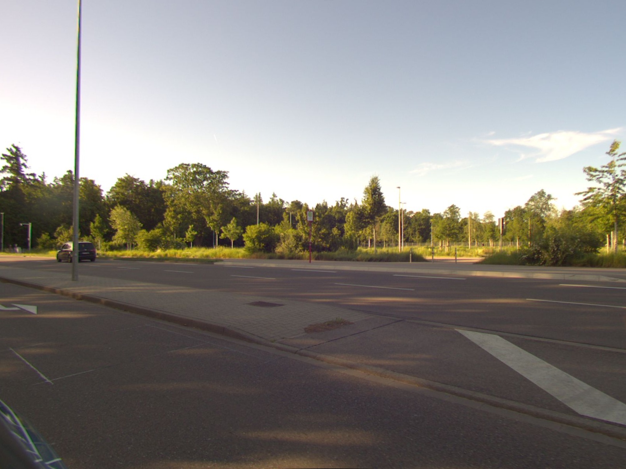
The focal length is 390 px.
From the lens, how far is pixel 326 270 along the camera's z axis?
19.7 metres

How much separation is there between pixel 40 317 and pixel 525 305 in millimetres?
10243

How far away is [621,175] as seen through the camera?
19.2m

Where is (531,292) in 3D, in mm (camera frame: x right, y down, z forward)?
(5872, 1516, 10209)

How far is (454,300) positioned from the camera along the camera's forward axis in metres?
9.05

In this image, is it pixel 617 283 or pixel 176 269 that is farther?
pixel 176 269

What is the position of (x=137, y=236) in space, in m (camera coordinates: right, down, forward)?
(-22.99, 0.24, 52.35)

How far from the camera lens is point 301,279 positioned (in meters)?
15.0

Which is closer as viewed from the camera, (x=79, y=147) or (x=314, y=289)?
(x=314, y=289)

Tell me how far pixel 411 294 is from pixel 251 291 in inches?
183

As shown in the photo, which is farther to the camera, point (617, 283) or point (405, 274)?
point (405, 274)

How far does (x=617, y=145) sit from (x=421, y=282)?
48.3ft

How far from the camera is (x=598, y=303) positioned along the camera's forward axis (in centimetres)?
817

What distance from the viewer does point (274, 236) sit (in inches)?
1433

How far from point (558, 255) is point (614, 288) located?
1030cm

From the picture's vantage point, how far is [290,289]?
12.1 meters

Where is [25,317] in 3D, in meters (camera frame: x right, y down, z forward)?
(-5.98, 1.69, 8.43)

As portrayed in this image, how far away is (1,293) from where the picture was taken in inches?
521

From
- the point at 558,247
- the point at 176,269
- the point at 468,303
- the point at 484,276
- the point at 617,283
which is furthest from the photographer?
the point at 176,269

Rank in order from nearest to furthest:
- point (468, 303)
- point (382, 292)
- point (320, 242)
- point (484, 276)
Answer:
point (468, 303) < point (382, 292) < point (484, 276) < point (320, 242)

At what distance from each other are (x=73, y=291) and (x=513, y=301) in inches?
478

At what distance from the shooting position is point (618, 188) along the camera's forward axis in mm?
19318

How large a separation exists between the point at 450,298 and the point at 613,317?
3335 millimetres
